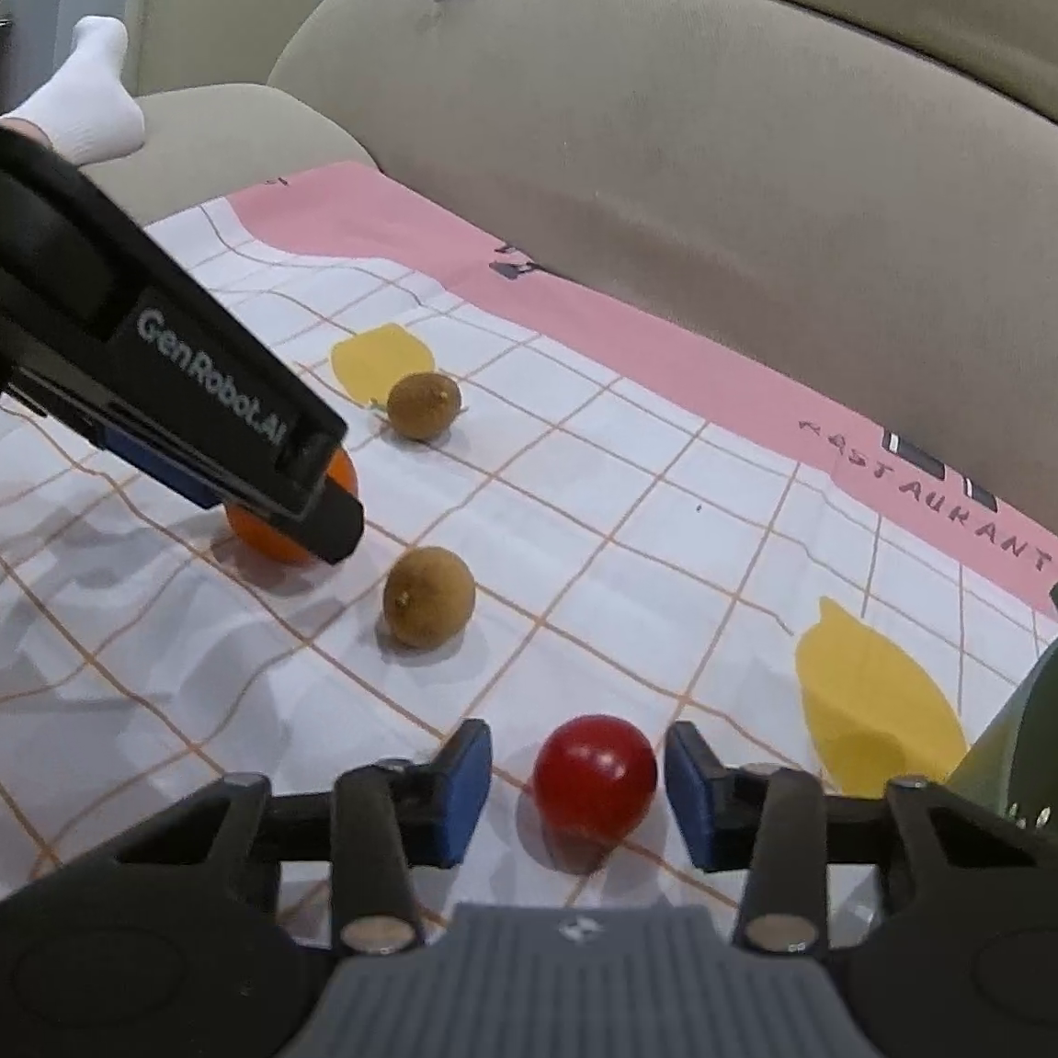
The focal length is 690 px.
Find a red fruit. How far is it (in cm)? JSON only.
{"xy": [594, 781], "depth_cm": 15.0}
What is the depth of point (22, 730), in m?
0.13
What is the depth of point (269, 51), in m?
1.13
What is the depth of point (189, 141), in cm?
38.1
